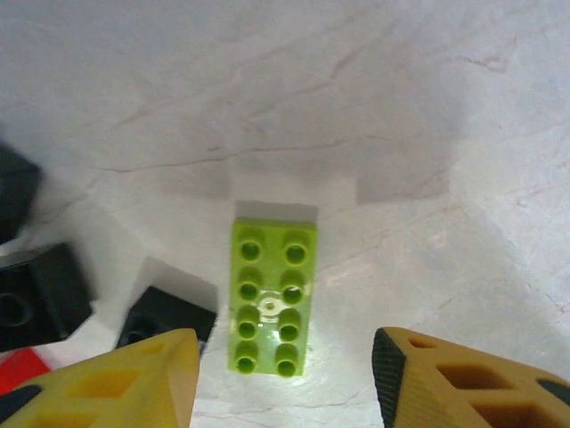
| breadth of the lime-green lego | 3 cm. |
| the lime-green lego depth from viewpoint | 13 cm. |
